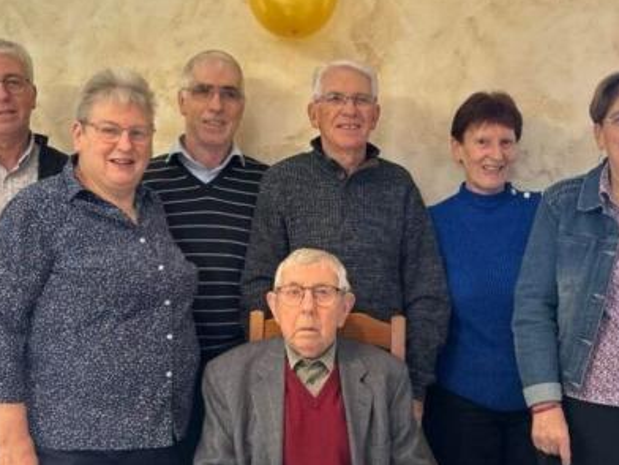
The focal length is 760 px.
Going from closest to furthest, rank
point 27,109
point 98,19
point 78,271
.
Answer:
point 78,271 < point 27,109 < point 98,19

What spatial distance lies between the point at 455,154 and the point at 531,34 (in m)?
0.60

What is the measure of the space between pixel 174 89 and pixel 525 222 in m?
1.21

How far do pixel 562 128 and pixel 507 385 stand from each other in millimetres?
984

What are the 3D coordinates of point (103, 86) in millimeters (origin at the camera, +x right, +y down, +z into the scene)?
(-464, -329, 1690)

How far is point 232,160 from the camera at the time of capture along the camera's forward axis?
7.25 ft

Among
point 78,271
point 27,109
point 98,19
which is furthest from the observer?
point 98,19

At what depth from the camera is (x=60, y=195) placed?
65.6 inches

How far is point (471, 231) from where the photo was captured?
2.18 meters

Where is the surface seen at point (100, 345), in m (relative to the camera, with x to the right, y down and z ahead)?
(-0.45, 0.24, 1.64)

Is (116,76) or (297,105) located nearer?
(116,76)

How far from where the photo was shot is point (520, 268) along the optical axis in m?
2.08

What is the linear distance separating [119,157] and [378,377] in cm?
79

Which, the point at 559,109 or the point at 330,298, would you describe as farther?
the point at 559,109

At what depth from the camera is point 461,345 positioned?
84.8 inches

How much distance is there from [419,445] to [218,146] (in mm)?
983

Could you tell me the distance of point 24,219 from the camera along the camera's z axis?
1626 mm

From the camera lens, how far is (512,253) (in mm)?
2146

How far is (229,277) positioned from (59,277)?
0.55m

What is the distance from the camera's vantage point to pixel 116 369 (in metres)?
1.65

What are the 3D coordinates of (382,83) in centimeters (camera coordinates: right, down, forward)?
(25, -51, 257)

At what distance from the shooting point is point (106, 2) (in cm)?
248
